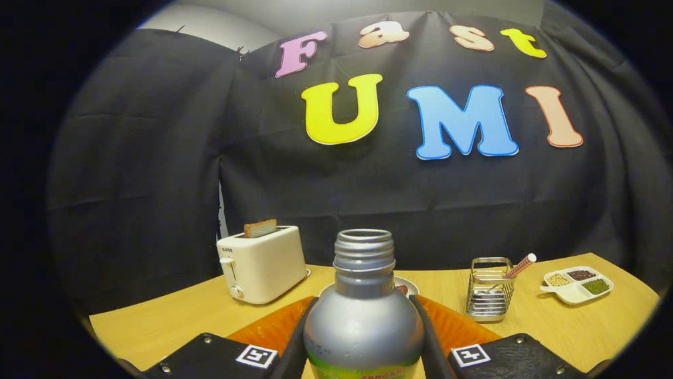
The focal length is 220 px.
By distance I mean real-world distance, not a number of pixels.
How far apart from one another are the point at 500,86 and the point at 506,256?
65.0 centimetres

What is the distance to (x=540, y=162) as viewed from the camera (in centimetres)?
44.8

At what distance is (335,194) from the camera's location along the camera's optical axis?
2.372 ft

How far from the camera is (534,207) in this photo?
1.481 ft

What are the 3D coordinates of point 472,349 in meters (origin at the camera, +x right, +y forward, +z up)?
(0.053, 0.051, -0.072)

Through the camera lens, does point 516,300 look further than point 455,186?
No

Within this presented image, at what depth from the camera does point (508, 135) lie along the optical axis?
500mm

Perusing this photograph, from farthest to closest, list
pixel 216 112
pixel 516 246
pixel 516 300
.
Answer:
pixel 216 112 > pixel 516 246 > pixel 516 300

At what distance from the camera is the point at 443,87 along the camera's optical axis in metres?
0.591

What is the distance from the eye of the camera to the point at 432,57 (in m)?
0.610

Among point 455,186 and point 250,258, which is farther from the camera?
point 455,186

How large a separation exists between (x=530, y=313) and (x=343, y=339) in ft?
1.234

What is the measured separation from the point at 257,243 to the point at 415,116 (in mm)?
601

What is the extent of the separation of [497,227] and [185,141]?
1.390m

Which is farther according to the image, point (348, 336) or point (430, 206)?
point (430, 206)

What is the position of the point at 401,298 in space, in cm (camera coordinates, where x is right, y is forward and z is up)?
(3.3, 9.6, -6.4)

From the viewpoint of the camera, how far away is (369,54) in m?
0.715

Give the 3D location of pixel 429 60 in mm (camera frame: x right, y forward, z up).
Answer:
(313, 614, 555)

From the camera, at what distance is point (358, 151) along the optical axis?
2.290 feet

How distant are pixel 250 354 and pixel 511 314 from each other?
397mm

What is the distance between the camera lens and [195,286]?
493mm

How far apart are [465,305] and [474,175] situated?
0.421 meters

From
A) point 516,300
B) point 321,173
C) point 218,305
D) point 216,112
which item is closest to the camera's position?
point 516,300
